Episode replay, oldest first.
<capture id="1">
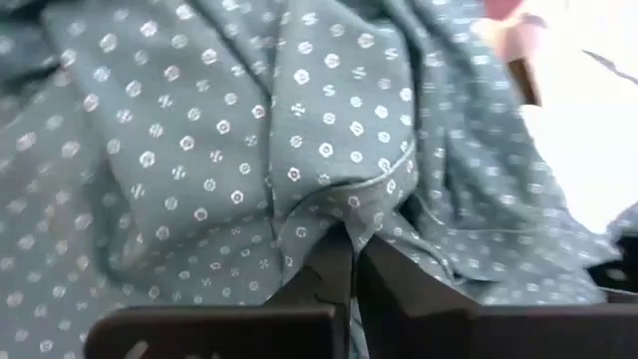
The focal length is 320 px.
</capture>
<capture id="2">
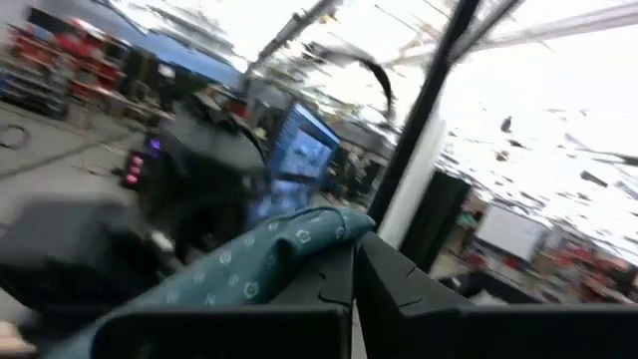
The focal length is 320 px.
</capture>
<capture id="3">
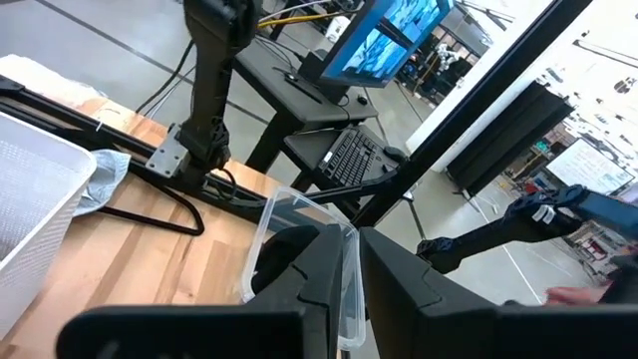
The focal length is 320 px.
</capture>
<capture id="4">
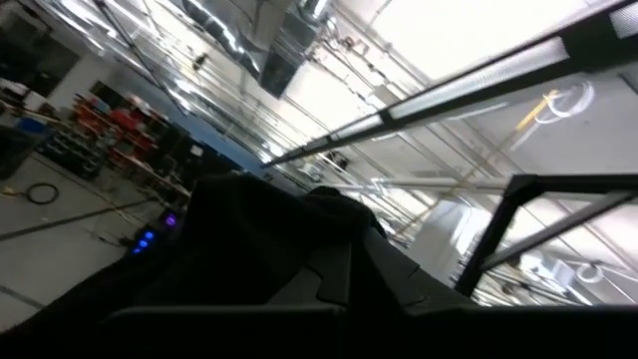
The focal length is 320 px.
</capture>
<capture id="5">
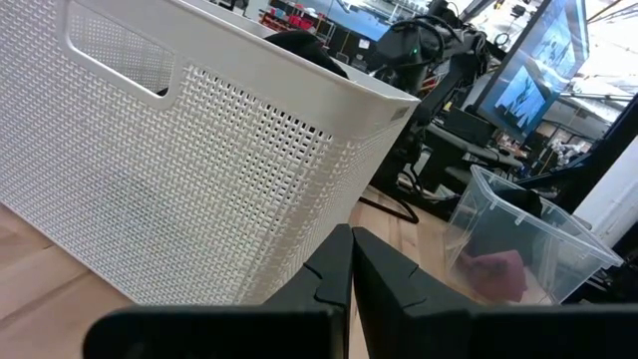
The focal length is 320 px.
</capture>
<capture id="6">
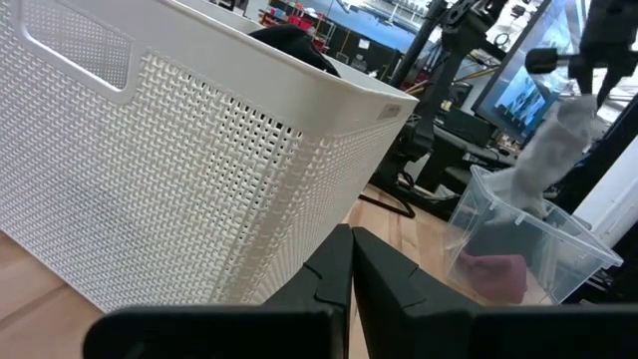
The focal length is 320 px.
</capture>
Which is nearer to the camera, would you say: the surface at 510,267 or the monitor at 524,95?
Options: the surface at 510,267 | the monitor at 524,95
the surface at 510,267
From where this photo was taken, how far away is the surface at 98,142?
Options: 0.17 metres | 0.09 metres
0.17 metres
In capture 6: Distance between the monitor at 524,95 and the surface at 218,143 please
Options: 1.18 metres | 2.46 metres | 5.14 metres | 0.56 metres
1.18 metres
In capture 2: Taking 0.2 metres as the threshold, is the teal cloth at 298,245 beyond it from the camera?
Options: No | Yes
No
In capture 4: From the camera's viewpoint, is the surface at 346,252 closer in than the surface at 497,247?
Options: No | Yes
Yes
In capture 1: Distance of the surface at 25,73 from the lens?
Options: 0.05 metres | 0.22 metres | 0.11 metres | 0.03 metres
0.11 metres
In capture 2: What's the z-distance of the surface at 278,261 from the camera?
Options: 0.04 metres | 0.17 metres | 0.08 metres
0.08 metres
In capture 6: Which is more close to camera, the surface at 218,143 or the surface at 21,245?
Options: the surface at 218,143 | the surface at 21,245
the surface at 218,143
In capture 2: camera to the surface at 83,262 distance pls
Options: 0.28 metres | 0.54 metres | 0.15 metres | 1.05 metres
0.15 metres
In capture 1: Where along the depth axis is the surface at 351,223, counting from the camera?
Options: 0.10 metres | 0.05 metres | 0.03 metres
0.10 metres
